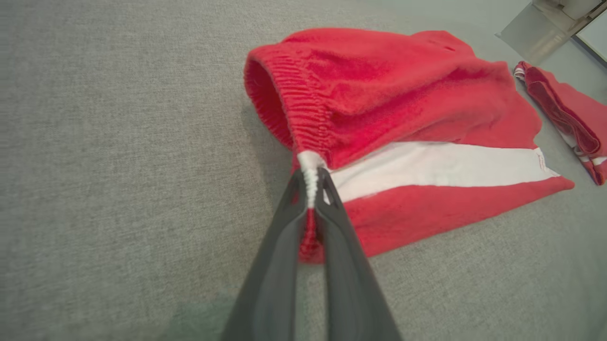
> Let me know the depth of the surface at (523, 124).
24.3 centimetres
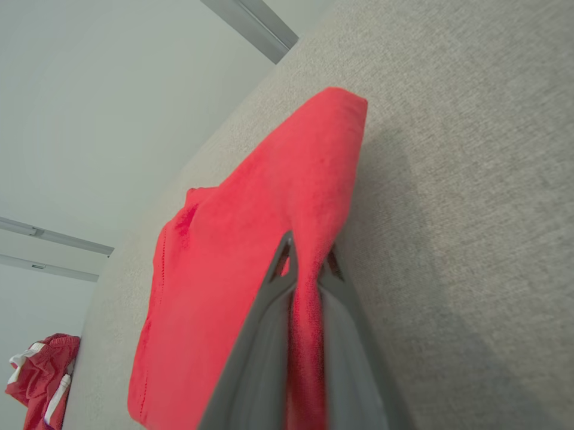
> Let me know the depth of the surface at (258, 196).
15.9 centimetres
